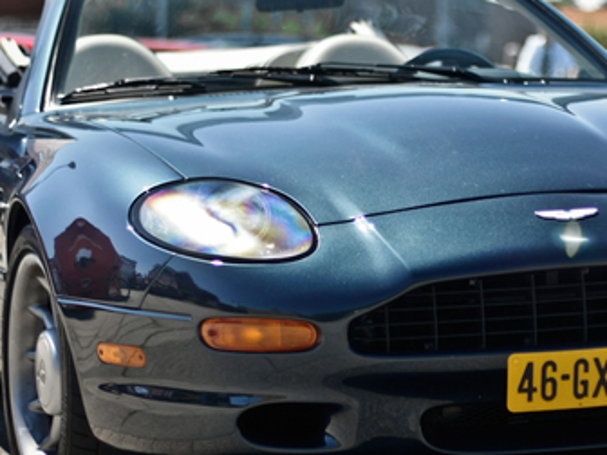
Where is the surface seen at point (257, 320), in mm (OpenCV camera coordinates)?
(-90, 182, 2845)

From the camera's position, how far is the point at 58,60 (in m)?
4.15

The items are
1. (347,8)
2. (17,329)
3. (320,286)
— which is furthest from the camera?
(347,8)

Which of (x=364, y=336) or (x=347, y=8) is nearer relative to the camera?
(x=364, y=336)

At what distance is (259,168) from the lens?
311cm

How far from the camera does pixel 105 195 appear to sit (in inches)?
123

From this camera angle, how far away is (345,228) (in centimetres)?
293

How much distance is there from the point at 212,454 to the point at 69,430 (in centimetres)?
36

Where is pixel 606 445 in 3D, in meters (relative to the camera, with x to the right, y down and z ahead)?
(0.62, 0.45, 2.93)

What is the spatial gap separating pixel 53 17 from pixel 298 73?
31.2 inches

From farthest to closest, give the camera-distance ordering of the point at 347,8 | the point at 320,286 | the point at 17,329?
the point at 347,8 > the point at 17,329 > the point at 320,286

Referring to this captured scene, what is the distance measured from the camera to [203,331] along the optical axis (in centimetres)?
288

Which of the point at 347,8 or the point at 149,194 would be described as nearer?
the point at 149,194

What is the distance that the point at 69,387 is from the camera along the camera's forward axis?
3.14m

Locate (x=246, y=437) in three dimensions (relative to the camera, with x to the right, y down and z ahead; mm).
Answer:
(-114, 424, 2927)

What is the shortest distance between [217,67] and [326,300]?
162 centimetres

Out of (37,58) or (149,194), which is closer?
(149,194)

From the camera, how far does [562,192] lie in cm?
303

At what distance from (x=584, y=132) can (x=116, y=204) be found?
42.6 inches

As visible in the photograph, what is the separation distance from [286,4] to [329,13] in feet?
0.49

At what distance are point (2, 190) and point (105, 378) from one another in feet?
2.90

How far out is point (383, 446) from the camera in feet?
9.48

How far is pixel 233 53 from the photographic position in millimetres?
4770
